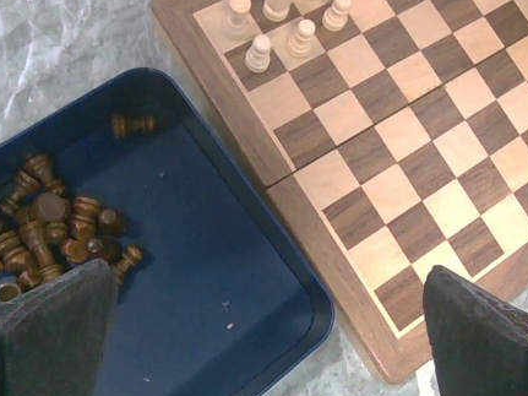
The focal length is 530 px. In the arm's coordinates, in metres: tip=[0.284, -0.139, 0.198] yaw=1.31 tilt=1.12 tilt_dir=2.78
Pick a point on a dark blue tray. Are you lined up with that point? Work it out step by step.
Dark blue tray: pixel (223, 308)
Spot straight below the gripper: (218, 302)
Gap right in the image ≈ 0.003 m
Gap up in the image ≈ -0.003 m
Image right, in the arm's axes = (cos(yaw), sin(yaw)) = (cos(1.31), sin(1.31)) = (0.258, 0.966)
Image up, in the arm's axes = (-sin(yaw), cos(yaw)) = (-0.966, 0.258)
Move = gap right * image right + gap up * image up = 0.003 * (0.258, 0.966) + (-0.003) * (-0.966, 0.258) = (0.004, 0.002) m
Target = tip + move = (0.284, -0.139) + (0.004, 0.002) = (0.288, -0.137) m
Length of the move = sqrt(0.004^2 + 0.002^2) = 0.004 m
Lined up (within 0.02 m)? 0.004 < 0.02, so yes
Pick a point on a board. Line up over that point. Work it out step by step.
Board: pixel (453, 140)
Spot straight below the gripper: (218, 302)
Gap right in the image ≈ 0.154 m
Gap up in the image ≈ 0.110 m
Image right, in the arm's axes = (cos(yaw), sin(yaw)) = (cos(1.31), sin(1.31)) = (0.258, 0.966)
Image up, in the arm's axes = (-sin(yaw), cos(yaw)) = (-0.966, 0.258)
Move = gap right * image right + gap up * image up = 0.154 * (0.258, 0.966) + 0.110 * (-0.966, 0.258) = (-0.067, 0.177) m
Target = tip + move = (0.284, -0.139) + (-0.067, 0.177) = (0.217, 0.038) m
Length of the move = sqrt((-0.067)^2 + 0.177^2) = 0.189 m
Lined up to begin with (within 0.02 m)? 0.189 >= 0.02, so no
